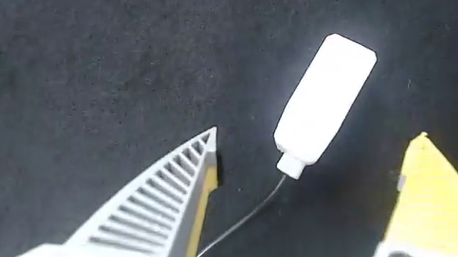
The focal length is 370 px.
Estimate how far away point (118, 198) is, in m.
0.092
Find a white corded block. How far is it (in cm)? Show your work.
Pixel: (328, 87)
Endpoints: (282, 170), (355, 42)
Apparent span = √((355 - 282)² + (170 - 42)²) = 147 px
Actual span ≈ 5.5 cm
Distance from the camera = focal length · actual span / apparent span = 370 · 5.5 / 147 = 13.8 cm
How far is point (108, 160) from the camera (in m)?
0.174
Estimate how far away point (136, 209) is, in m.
0.089
